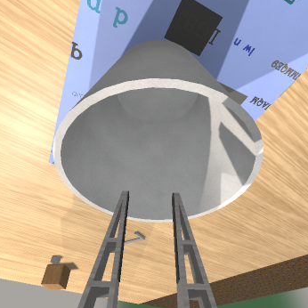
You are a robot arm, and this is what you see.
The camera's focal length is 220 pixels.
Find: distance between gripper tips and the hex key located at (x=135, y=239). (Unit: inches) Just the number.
9.9

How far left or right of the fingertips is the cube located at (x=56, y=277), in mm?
183 to the left

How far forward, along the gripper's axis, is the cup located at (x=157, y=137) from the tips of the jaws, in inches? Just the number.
2.2

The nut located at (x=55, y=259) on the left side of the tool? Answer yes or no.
yes

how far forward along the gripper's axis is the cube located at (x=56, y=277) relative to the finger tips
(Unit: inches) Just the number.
2.6

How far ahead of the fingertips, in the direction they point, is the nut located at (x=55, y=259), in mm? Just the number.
82

